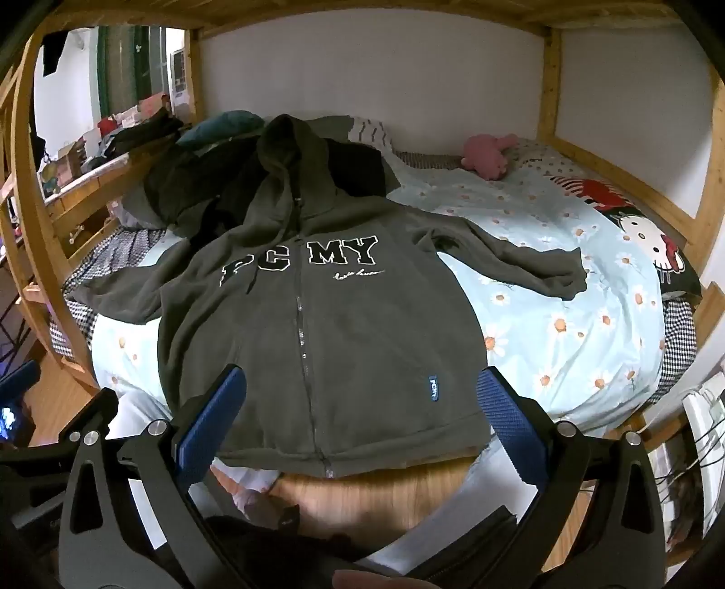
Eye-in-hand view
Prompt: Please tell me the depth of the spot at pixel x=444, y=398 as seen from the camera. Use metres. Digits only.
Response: 0.380

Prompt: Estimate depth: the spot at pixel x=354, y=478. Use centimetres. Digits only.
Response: 66.4

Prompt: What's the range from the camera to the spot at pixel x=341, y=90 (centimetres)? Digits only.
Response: 114.1

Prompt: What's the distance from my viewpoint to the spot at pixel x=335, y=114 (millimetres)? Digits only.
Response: 1229

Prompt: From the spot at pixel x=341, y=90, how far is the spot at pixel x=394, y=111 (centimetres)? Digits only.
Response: 29.3

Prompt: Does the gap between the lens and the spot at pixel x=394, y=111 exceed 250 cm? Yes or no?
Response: No

